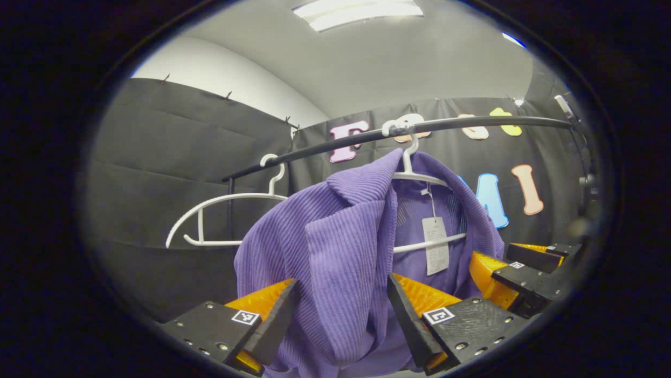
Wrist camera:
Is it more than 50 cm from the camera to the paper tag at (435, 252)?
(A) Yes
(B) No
B
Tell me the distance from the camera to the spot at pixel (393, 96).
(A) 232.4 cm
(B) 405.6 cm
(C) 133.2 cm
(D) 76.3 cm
A
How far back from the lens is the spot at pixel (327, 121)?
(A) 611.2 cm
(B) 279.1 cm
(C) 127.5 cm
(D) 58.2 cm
C
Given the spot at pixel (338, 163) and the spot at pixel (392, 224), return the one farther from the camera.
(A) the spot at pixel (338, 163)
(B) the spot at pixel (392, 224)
A
